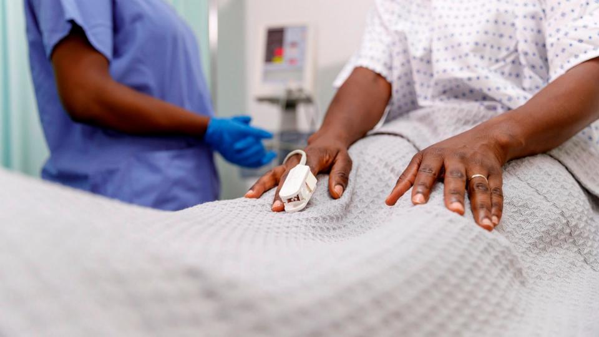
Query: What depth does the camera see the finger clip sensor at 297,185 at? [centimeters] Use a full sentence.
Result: The distance between the lens and the finger clip sensor at 297,185 is 84.1 cm.
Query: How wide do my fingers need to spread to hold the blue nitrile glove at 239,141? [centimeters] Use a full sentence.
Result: The breadth of the blue nitrile glove at 239,141 is about 11.0 cm.
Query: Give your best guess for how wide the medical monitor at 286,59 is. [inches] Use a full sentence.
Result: The real-world width of the medical monitor at 286,59 is close to 11.1 in.
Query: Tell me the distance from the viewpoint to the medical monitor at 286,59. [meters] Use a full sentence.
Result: The estimated depth of the medical monitor at 286,59 from the camera is 2.545 m.
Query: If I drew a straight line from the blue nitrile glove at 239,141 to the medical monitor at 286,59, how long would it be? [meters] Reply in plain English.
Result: Straight-line distance, the blue nitrile glove at 239,141 to the medical monitor at 286,59: 1.155 m.
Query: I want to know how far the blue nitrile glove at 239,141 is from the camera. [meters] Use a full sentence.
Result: The distance between the lens and the blue nitrile glove at 239,141 is 1.453 m.
